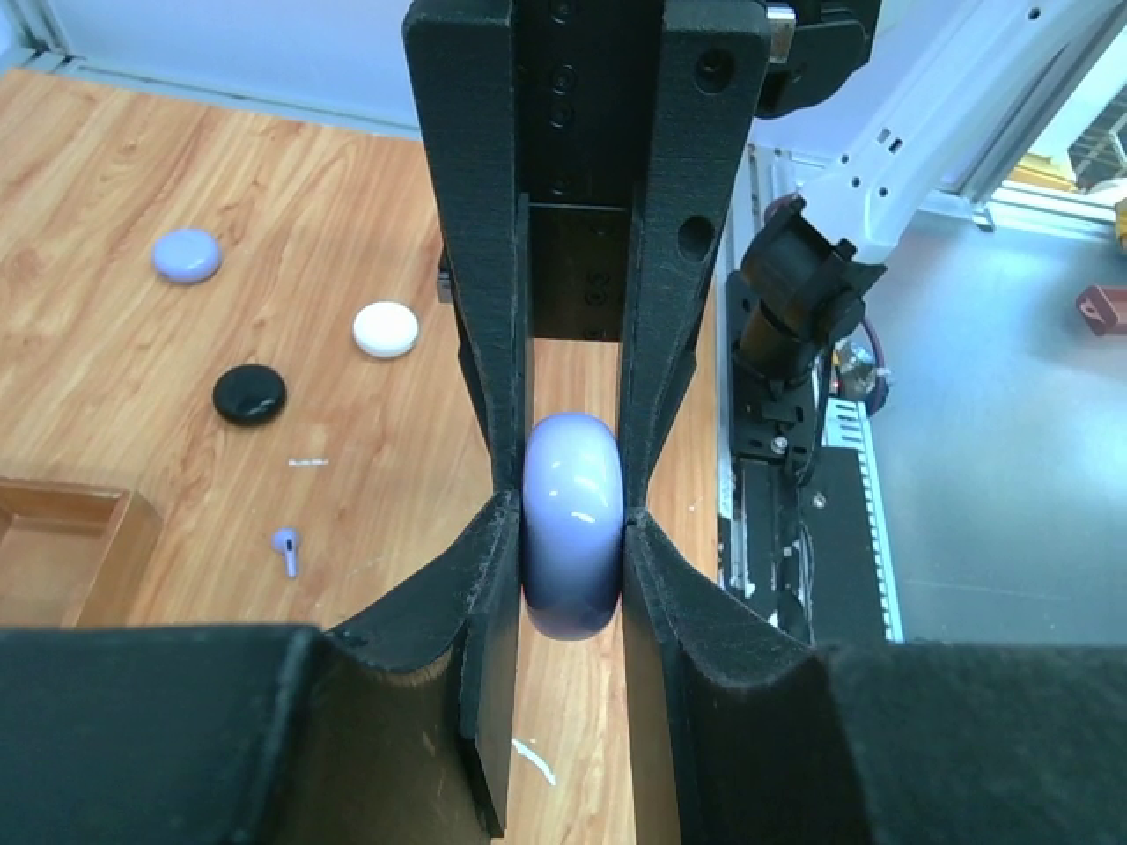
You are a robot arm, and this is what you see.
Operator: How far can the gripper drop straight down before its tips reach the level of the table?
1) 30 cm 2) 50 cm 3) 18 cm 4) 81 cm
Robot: 1) 30 cm
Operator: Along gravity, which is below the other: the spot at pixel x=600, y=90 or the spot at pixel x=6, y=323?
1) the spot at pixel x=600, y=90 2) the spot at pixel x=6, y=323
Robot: 2) the spot at pixel x=6, y=323
